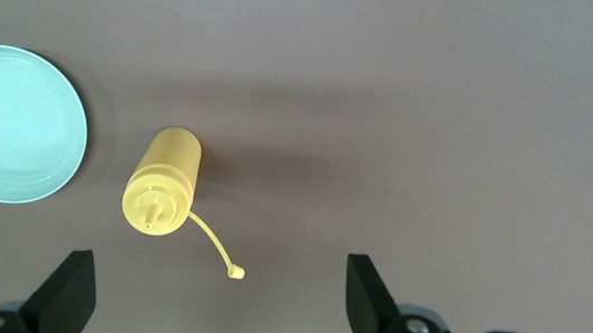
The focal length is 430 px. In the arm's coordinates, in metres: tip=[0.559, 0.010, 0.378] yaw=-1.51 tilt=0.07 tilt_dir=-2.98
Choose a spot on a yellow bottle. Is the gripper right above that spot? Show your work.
Yellow bottle: at (157, 198)
Spot straight below the gripper: (239, 99)
Offset right in the image ~ -0.071 m
Offset up in the image ~ -0.060 m
Image right, in the arm's axes = (cos(yaw), sin(yaw)) = (cos(-1.51), sin(-1.51)) = (0.061, -0.998)
Image up, in the arm's axes = (-sin(yaw), cos(yaw)) = (0.998, 0.061)
Move = offset right * image right + offset up * image up = -0.071 * (0.061, -0.998) + (-0.060) * (0.998, 0.061) = (-0.064, 0.067) m
Target = tip + move = (0.559, 0.010) + (-0.064, 0.067) = (0.495, 0.077) m
Length of the move = sqrt((-0.064)**2 + 0.067**2) = 0.093 m
Lined up (within 0.02 m)? 0.093 >= 0.02, so no
